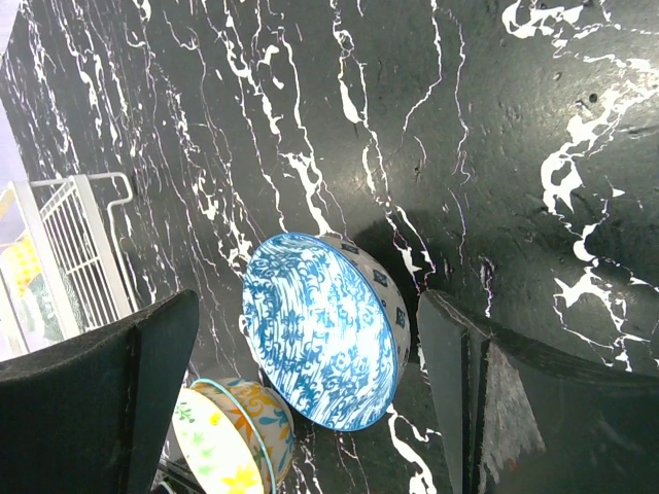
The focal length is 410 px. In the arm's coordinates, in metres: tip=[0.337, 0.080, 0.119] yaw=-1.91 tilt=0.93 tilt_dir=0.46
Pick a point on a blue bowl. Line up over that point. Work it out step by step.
Blue bowl: pixel (324, 339)
Going straight down, the gripper lands at: (443, 242)
Error right in the picture ≈ -0.073 m
Error up in the picture ≈ -0.080 m
Picture right, in the arm's axes = (cos(yaw), sin(yaw)) = (cos(-1.91), sin(-1.91)) = (-0.333, -0.943)
Picture up, in the arm's axes = (-sin(yaw), cos(yaw)) = (0.943, -0.333)
Move = error right × picture right + error up × picture up = -0.073 × (-0.333, -0.943) + (-0.080) × (0.943, -0.333) = (-0.051, 0.095) m
New position = tip + move = (0.337, 0.080) + (-0.051, 0.095) = (0.286, 0.175) m
Length of the move = √((-0.051)² + 0.095²) = 0.108 m
Lined up before moving (within 0.02 m)? 0.108 ≥ 0.02, so no
